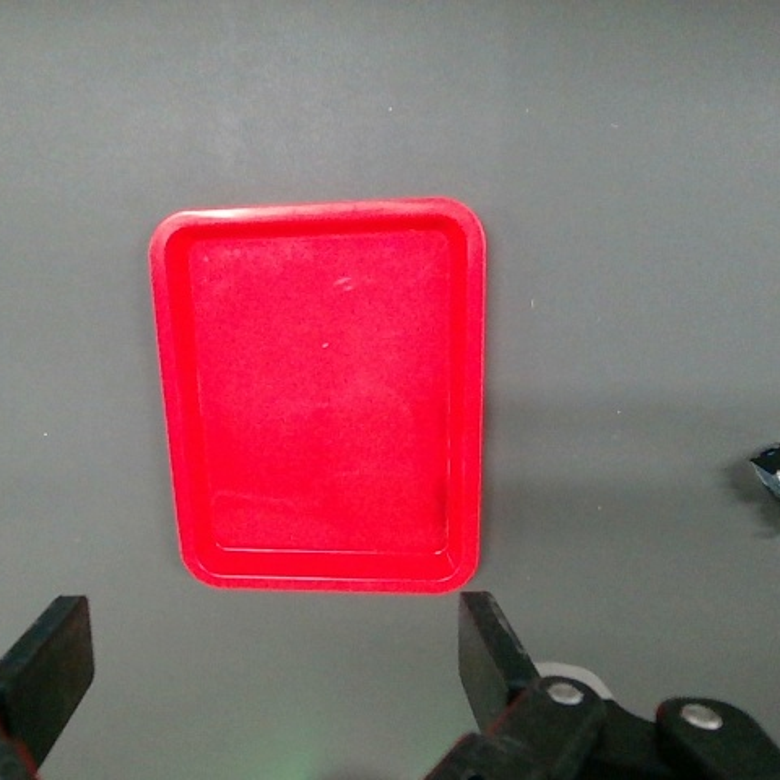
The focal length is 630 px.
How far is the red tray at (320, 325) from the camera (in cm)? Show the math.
Physical size ≈ 32.8 cm
Edge pixels: (316, 205), (316, 589)
Apparent size = 589 - 205 = 384 px
Depth = focal length * physical size / apparent size = 630 * 32.8 / 384 = 53.8 cm
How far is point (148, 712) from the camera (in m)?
0.651
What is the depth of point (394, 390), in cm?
53.5
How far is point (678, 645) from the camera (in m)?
0.561
